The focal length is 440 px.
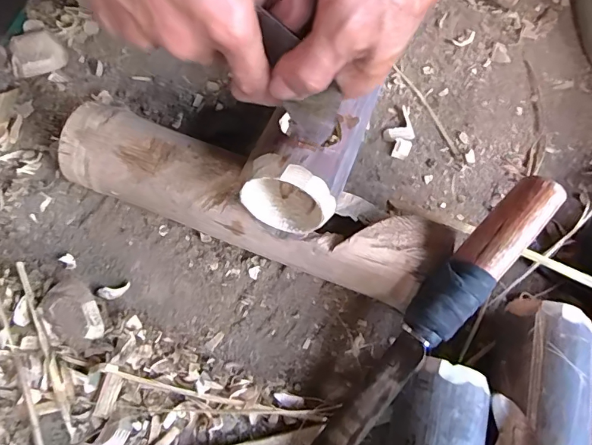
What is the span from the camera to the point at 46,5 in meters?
0.454

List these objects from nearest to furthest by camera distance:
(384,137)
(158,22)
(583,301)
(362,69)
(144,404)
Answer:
(158,22), (362,69), (144,404), (583,301), (384,137)

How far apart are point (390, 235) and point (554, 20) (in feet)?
1.157

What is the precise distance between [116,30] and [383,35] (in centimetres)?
12.3

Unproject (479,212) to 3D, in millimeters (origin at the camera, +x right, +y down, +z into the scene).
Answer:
(161, -9, 384)

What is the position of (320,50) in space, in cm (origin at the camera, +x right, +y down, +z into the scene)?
(1.2, -8.0, 20.5)

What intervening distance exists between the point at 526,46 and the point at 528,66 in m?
0.027

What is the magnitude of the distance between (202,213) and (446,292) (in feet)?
0.616

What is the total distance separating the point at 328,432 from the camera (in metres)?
0.297

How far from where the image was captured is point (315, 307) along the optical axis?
34.8 centimetres

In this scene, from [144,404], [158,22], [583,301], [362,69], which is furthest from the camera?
[583,301]

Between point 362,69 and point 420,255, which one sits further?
point 420,255

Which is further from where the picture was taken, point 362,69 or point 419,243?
point 419,243

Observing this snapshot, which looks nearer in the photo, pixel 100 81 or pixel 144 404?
pixel 144 404

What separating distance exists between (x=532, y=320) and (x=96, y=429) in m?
0.309

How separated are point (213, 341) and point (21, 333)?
0.463 ft

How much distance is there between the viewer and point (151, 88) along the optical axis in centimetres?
42.5

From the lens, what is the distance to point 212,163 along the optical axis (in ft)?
1.126

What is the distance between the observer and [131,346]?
32.0cm

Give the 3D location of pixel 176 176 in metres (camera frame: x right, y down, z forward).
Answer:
(-0.094, -0.036, 0.344)

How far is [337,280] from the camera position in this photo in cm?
33.9

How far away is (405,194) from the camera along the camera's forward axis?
1.277ft

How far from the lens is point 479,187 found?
0.396 meters
